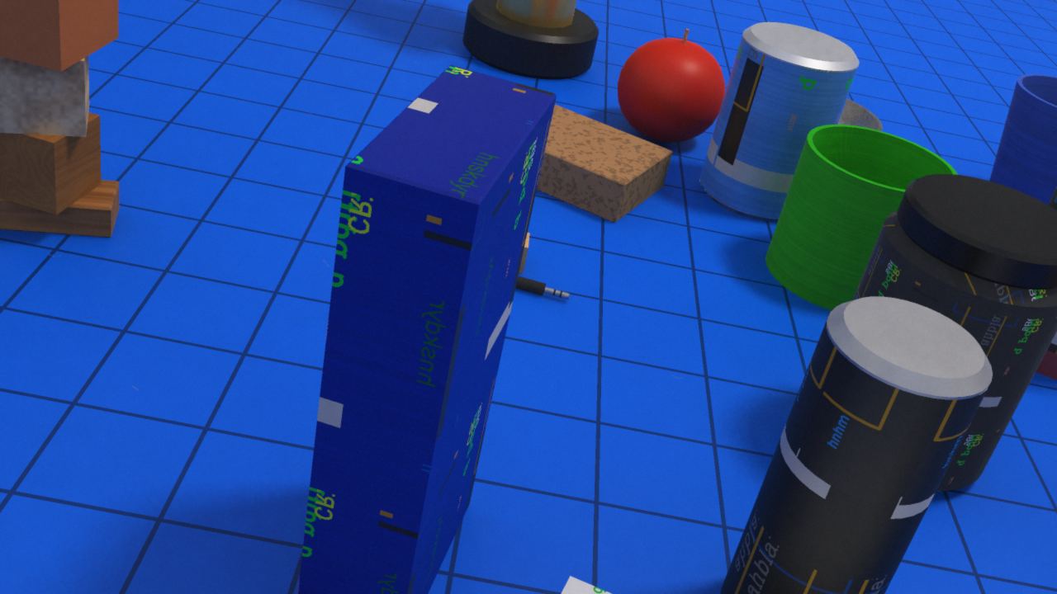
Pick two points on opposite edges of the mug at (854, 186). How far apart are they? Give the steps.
True span: about 11.5 cm
Edges: (777, 279), (897, 136)
Span in pixels = sqrt((897 - 777)^2 + (279 - 136)^2) = 187 px
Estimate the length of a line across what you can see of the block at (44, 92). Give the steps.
True span: about 3.2 cm
Edges: (44, 68), (44, 134)
Span in pixels = 134 - 68 = 66 px
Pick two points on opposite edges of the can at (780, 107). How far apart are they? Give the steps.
True span: about 12.5 cm
Edges: (745, 215), (807, 28)
Span in pixels = sqrt((807 - 745)^2 + (215 - 28)^2) = 197 px
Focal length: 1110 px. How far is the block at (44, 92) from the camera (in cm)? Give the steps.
Depth = focal length * true span / span in pixels = 1110 * 3.2 / 66 = 53.8 cm
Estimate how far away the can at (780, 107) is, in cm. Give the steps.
Depth = focal length * true span / span in pixels = 1110 * 12.5 / 197 = 70.4 cm
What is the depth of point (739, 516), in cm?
47.0
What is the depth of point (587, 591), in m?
0.38
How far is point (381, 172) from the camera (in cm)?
28.3
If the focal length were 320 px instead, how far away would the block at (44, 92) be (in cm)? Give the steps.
Depth = focal length * true span / span in pixels = 320 * 3.2 / 66 = 15.5 cm
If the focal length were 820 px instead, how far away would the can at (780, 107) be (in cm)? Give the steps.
Depth = focal length * true span / span in pixels = 820 * 12.5 / 197 = 52.0 cm
